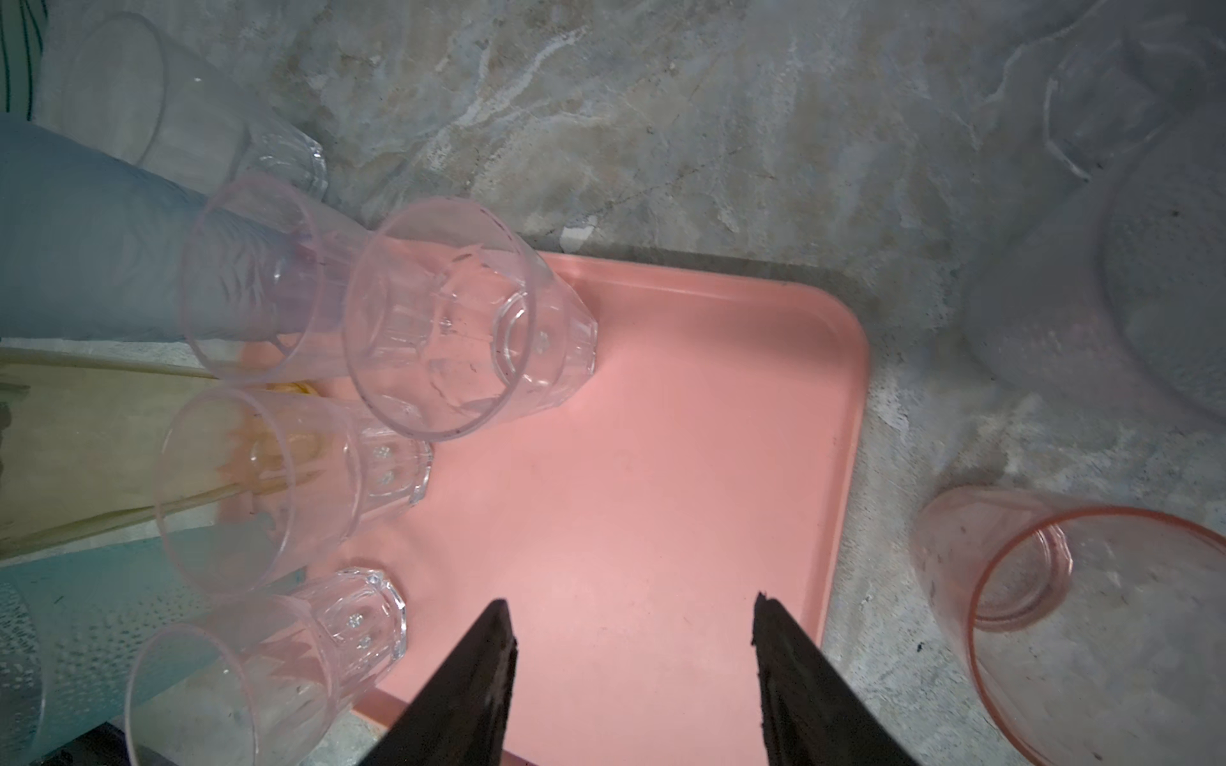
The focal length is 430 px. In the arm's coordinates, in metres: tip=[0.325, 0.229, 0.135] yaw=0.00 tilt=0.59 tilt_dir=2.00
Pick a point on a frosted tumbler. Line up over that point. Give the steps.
Frosted tumbler: pixel (1074, 592)
Where the gripper would land: (693, 502)
Offset right in the image ≈ 0.157 m
Offset up in the image ≈ -0.025 m
Image right, in the arm's axes = (cos(yaw), sin(yaw)) = (cos(0.00), sin(0.00)) = (1.000, 0.000)
Image up, in the arm's axes = (-sin(yaw), cos(yaw)) = (0.000, 1.000)
Move = offset right · image right + offset up · image up = 0.157 · (1.000, 0.000) + (-0.025) · (0.000, 1.000) = (0.157, -0.025) m
New position = tip + move = (0.325, 0.229) + (0.157, -0.025) = (0.482, 0.204) m
Length of the move = √(0.157² + (-0.025)²) = 0.159 m
Lined up to begin with (within 0.02 m)? 0.159 ≥ 0.02, so no
